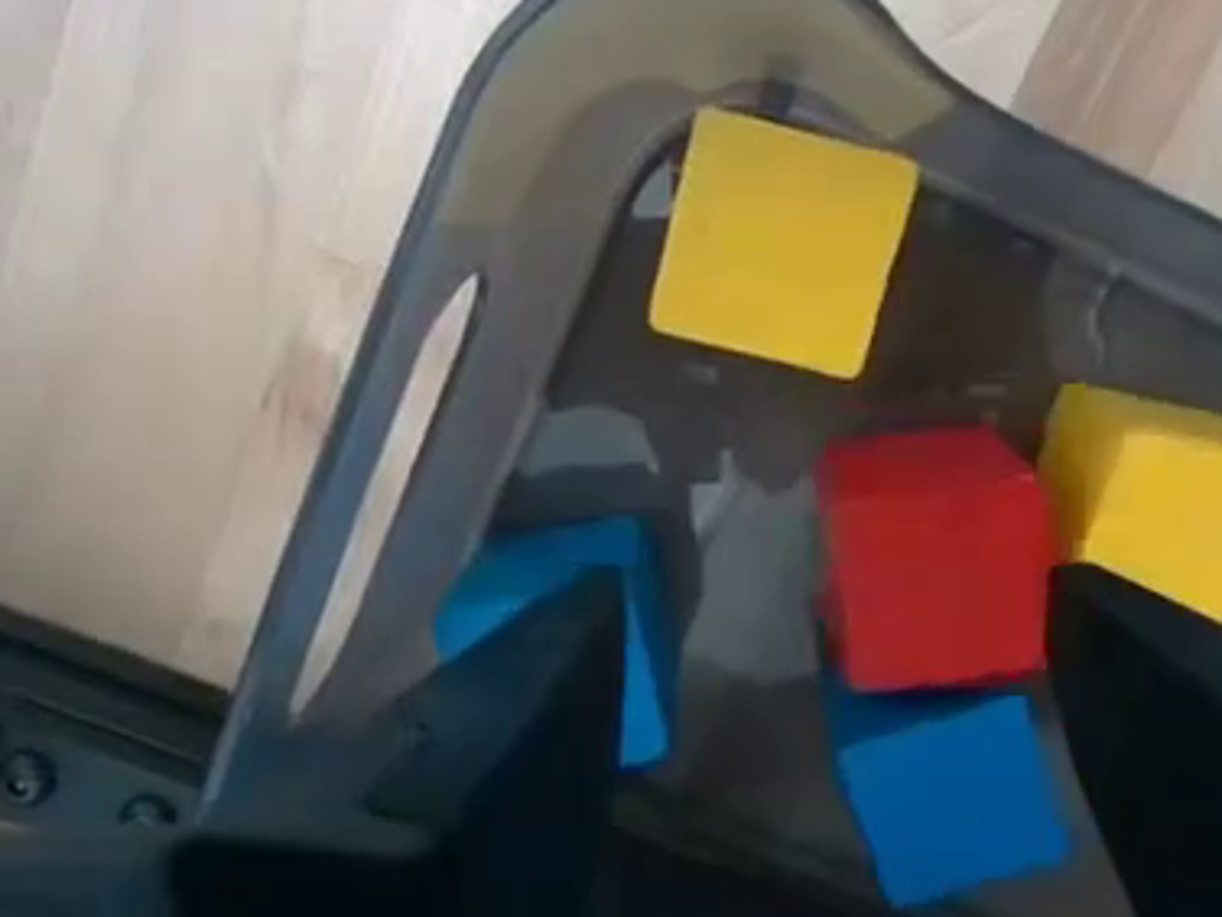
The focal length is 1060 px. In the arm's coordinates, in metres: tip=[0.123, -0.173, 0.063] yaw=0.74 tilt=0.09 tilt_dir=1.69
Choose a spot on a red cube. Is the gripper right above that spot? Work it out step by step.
Red cube: at (934, 554)
Spot straight below the gripper: (768, 425)
Offset right in the picture: about 0.019 m
Offset up in the picture: about -0.008 m
Picture right, in the arm's axes = (cos(yaw), sin(yaw)) = (cos(0.74), sin(0.74)) = (0.738, 0.674)
Picture up, in the arm's axes = (-sin(yaw), cos(yaw)) = (-0.674, 0.738)
Move = offset right * picture right + offset up * picture up = 0.019 * (0.738, 0.674) + (-0.008) * (-0.674, 0.738) = (0.019, 0.007) m
New position = tip + move = (0.123, -0.173) + (0.019, 0.007) = (0.142, -0.166) m
Length of the move = sqrt(0.019^2 + 0.007^2) = 0.02025 m
Lined up (within 0.02 m)? 0.02025 >= 0.02, so no
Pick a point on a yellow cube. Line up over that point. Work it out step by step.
Yellow cube: at (788, 235)
Spot straight below the gripper: (768, 425)
Offset right in the picture: about 0.000 m
Offset up in the picture: about 0.035 m
Picture right, in the arm's axes = (cos(yaw), sin(yaw)) = (cos(0.74), sin(0.74)) = (0.738, 0.674)
Picture up, in the arm's axes = (-sin(yaw), cos(yaw)) = (-0.674, 0.738)
Move = offset right * picture right + offset up * picture up = 0.000 * (0.738, 0.674) + 0.035 * (-0.674, 0.738) = (-0.024, 0.026) m
New position = tip + move = (0.123, -0.173) + (-0.024, 0.026) = (0.099, -0.147) m
Length of the move = sqrt((-0.024)^2 + 0.026^2) = 0.035 m
Already lined up (within 0.02 m)? 0.035 >= 0.02, so no
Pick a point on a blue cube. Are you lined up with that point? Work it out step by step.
Blue cube: at (947, 791)
Spot straight below the gripper: (768, 425)
Offset right in the picture: about 0.024 m
Offset up in the picture: about -0.046 m
Picture right, in the arm's axes = (cos(yaw), sin(yaw)) = (cos(0.74), sin(0.74)) = (0.738, 0.674)
Picture up, in the arm's axes = (-sin(yaw), cos(yaw)) = (-0.674, 0.738)
Move = offset right * picture right + offset up * picture up = 0.024 * (0.738, 0.674) + (-0.046) * (-0.674, 0.738) = (0.049, -0.018) m
New position = tip + move = (0.123, -0.173) + (0.049, -0.018) = (0.172, -0.191) m
Length of the move = sqrt(0.049^2 + (-0.018)^2) = 0.052 m
Lined up (within 0.02 m)? 0.052 >= 0.02, so no
